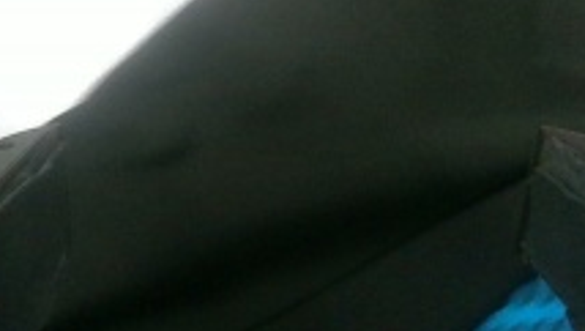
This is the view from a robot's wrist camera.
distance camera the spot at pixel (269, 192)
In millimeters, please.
Relative to the camera, the spot at pixel (269, 192) sits at a depth of 186mm.
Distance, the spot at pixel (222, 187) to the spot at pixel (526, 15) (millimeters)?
The distance from the spot at pixel (222, 187) to the spot at pixel (526, 15) is 136mm.
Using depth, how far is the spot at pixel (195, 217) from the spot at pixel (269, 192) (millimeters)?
Going straight from the spot at pixel (195, 217) to the spot at pixel (269, 192) covers 24mm.
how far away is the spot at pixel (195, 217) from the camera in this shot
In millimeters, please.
From where the picture was taken, the spot at pixel (195, 217) is about 179mm away.
